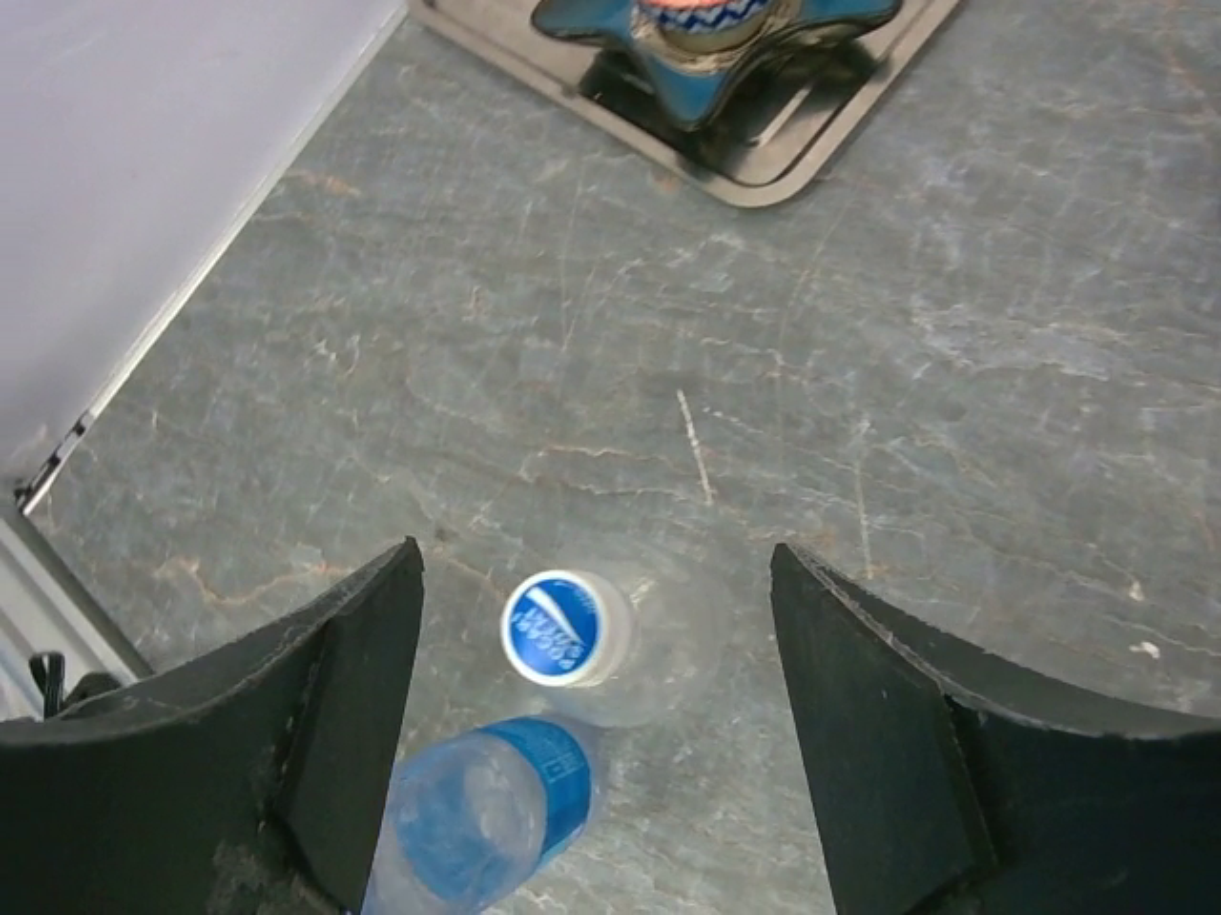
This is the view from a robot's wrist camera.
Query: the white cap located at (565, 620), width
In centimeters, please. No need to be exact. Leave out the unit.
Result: 3
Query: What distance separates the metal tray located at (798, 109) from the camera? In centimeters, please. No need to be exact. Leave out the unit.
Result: 44
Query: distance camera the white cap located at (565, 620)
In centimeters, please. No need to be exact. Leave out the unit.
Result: 19
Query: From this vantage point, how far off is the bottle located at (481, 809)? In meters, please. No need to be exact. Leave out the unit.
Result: 0.24
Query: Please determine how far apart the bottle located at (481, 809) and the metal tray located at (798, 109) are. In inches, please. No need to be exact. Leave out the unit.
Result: 16
